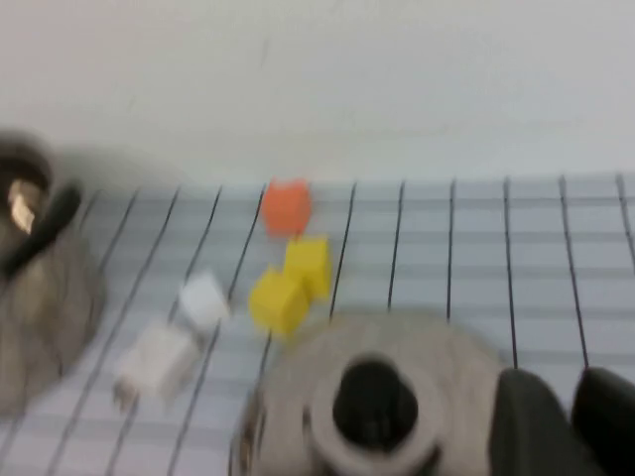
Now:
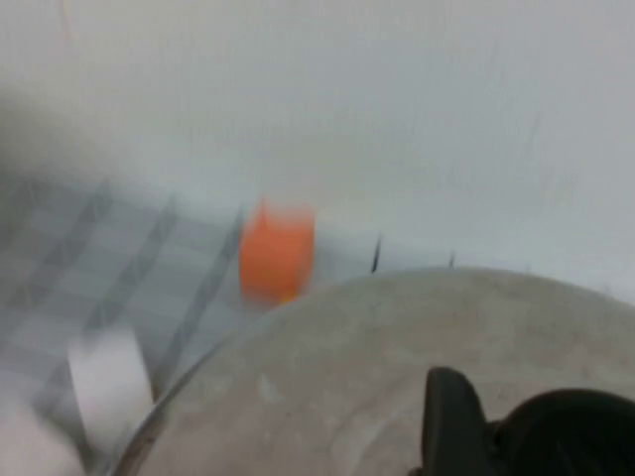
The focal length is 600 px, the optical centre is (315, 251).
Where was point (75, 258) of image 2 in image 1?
[163, 235]
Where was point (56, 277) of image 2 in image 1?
[155, 250]
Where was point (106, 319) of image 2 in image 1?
[192, 268]
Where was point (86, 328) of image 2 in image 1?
[182, 276]
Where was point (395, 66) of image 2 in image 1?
[323, 69]
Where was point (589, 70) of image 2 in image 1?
[441, 43]
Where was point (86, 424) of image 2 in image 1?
[198, 325]
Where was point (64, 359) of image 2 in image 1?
[175, 296]
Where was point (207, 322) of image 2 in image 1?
[252, 256]
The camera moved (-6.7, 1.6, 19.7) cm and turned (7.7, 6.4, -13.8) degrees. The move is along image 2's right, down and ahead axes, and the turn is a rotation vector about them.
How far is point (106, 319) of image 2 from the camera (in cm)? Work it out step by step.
Match in image 1: (192, 268)
Lens distortion: small
With the camera's turn undone = (192, 268) rotated by (-7.7, -6.4, 13.8) degrees = (109, 311)
Parallax in y = 311 − 319 = -8 px, too small to triangulate
Depth ≈ 36.1 cm
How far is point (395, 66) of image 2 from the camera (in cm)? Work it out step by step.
Match in image 1: (323, 69)
Lens distortion: small
With the camera's turn undone = (323, 69) rotated by (-7.7, -6.4, 13.8) degrees = (290, 152)
Parallax in x = 290 − 395 = -105 px
Pixels from centre = 290 − 315 = -25 px
Depth = (focal length × move right − pixels from centre × move ahead) / parallax = (600 × (-6.7) − (-25) × 19.7) / (-105) = (-4020 − (-492.5)) / (-105) = -3527.5 / (-105) = 33.6 cm
